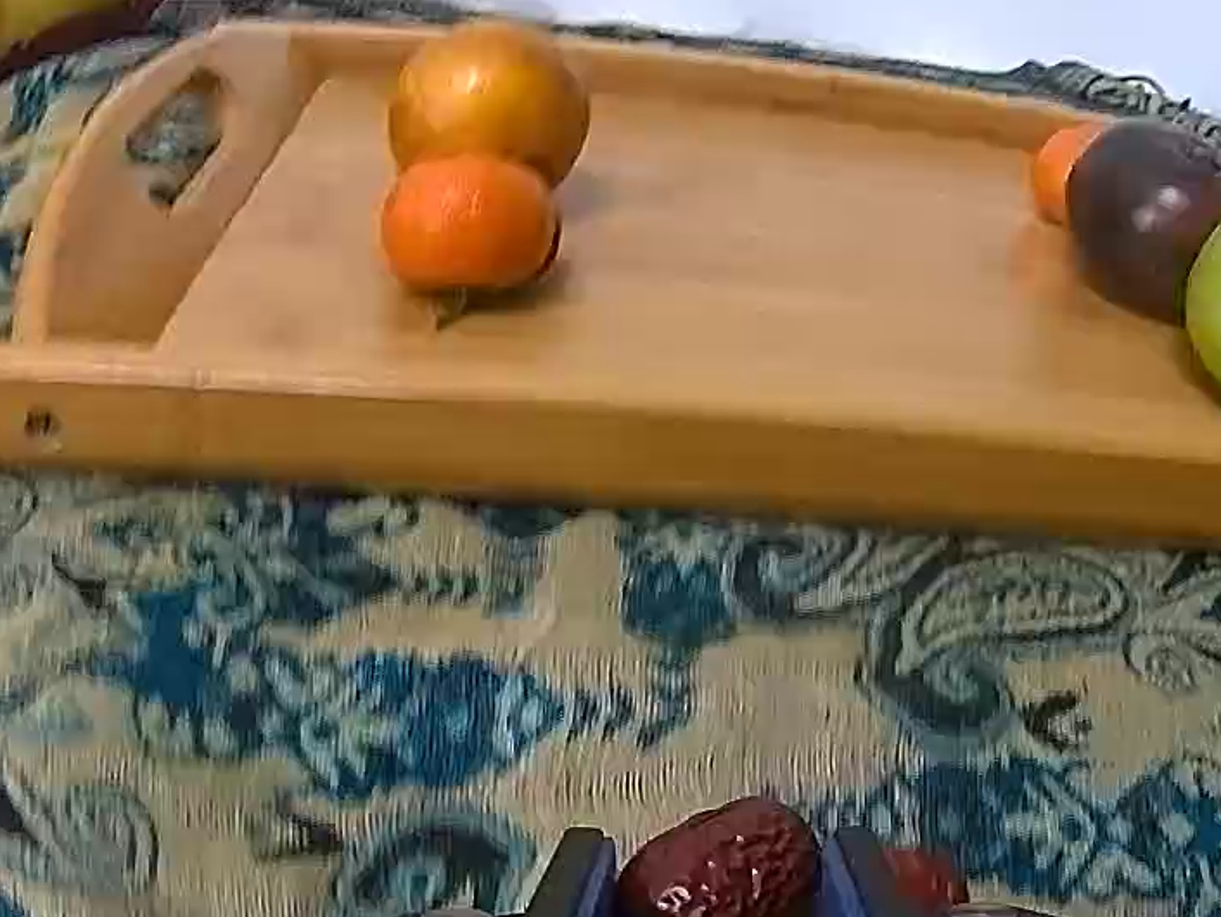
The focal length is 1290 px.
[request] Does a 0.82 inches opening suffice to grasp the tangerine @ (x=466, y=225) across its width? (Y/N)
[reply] N
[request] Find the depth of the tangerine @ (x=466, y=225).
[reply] 10.7 inches
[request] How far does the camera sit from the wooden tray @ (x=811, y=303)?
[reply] 12.6 inches
